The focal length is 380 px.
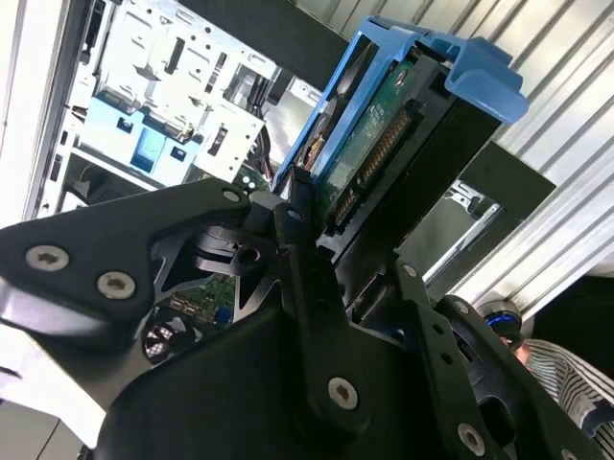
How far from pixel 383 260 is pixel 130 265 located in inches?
3.23

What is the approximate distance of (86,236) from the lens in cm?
7.3

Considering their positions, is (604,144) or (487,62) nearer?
(487,62)

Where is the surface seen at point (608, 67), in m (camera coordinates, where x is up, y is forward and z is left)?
(0.173, 0.405, -0.327)

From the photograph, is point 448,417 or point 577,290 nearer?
point 448,417

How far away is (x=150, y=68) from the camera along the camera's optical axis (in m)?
0.268

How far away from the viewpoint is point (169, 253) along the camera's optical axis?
93mm

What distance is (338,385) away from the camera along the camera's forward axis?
0.065 m

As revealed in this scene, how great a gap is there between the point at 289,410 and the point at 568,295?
926mm

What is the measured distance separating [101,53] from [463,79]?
25.9 centimetres

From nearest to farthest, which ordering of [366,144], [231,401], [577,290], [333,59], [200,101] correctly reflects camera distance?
[231,401] < [366,144] < [333,59] < [200,101] < [577,290]

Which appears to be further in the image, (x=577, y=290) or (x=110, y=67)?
(x=577, y=290)

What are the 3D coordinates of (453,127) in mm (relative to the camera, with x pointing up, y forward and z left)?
(28, 107, -42)

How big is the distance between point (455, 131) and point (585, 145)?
0.456 m

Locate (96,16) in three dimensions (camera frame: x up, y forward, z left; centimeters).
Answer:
(13.9, 24.6, 13.7)

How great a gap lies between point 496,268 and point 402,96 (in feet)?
1.675

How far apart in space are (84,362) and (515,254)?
57.8 centimetres

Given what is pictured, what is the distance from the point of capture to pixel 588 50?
1.306 ft

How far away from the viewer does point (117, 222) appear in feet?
0.263

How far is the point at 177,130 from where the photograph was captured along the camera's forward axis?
289mm

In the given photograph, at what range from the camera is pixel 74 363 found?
0.062m

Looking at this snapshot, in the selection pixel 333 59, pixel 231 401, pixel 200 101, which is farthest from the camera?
pixel 200 101

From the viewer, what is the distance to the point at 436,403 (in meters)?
0.071
